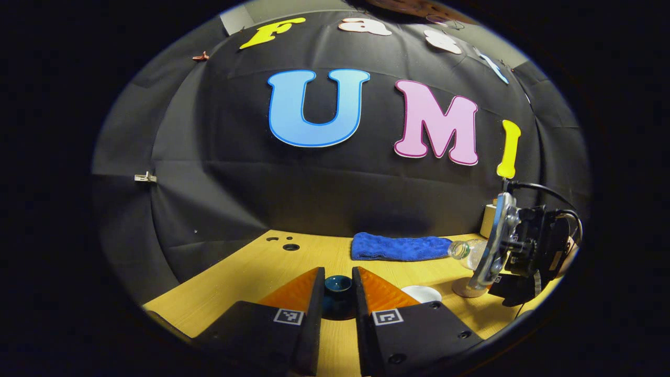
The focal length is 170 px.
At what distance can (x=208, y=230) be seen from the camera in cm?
52.7

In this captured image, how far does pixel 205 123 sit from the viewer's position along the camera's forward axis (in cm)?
44.9

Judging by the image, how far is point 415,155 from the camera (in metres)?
0.47

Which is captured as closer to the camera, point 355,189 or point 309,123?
point 309,123

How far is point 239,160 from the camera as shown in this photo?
1.640 feet

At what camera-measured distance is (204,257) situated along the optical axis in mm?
470

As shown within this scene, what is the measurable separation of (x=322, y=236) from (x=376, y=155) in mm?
385

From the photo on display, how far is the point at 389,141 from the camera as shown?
1.548ft

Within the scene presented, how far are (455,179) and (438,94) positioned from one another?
1.158 ft

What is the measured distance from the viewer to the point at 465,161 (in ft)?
1.50

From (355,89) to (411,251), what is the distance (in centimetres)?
59.4

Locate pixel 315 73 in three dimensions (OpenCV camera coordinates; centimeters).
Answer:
(-6.2, -44.4, 41.5)

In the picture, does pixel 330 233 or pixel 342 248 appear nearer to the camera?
pixel 342 248

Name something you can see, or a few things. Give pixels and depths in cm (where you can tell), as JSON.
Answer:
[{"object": "small dark teal lid", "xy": [337, 284], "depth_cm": 11.6}, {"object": "blue towel", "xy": [400, 247], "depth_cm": 48.0}, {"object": "round coaster", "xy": [465, 288]}, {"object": "teacup", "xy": [335, 313], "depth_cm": 9.2}, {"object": "water bottle", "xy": [465, 250]}, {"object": "white dish", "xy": [422, 294], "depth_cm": 23.3}]

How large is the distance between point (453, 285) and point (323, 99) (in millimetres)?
667

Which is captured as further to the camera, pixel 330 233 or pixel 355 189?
pixel 330 233

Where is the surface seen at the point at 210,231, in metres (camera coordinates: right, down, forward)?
(-0.512, 0.181, 0.532)

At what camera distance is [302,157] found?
1.641 ft
